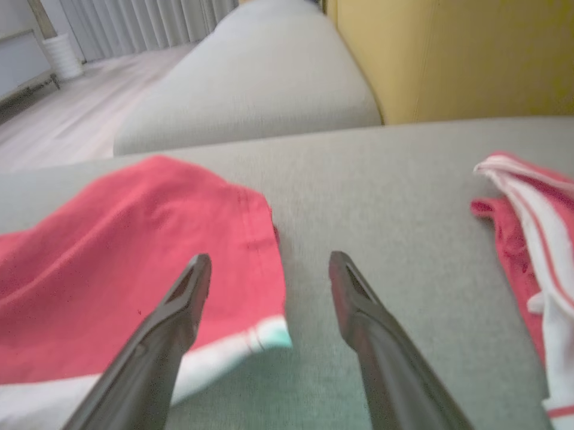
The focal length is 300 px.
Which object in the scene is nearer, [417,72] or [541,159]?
[541,159]

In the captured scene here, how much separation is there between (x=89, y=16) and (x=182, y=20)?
1.051 meters

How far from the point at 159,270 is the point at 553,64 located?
57.7 centimetres

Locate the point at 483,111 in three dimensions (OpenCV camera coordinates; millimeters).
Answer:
(302, -158, 481)

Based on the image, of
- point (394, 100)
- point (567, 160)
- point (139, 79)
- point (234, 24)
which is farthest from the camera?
point (139, 79)

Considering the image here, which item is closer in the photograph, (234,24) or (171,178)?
(171,178)

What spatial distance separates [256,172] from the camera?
1.046 ft

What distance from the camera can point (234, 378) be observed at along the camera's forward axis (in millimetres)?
159

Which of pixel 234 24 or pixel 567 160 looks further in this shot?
pixel 234 24

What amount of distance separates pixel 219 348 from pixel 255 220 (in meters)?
0.079

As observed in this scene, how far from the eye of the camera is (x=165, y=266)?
6.87 inches

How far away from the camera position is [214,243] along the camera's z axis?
0.582 feet

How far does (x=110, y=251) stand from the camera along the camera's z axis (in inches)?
6.95

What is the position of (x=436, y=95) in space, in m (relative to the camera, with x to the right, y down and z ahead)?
(0.228, -0.183, 0.480)

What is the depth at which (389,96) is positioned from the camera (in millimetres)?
563

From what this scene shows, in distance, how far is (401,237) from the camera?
22.3 cm

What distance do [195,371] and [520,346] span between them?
0.174 m

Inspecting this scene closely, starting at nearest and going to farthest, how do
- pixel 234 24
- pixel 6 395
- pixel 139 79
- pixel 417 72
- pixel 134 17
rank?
pixel 6 395 → pixel 417 72 → pixel 234 24 → pixel 139 79 → pixel 134 17

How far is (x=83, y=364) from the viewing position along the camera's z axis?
0.523 ft

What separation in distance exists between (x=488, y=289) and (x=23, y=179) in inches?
23.15

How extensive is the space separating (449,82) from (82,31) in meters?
4.280

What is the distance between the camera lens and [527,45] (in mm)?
420

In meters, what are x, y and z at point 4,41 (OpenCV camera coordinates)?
(-2.116, -1.317, 2.067)
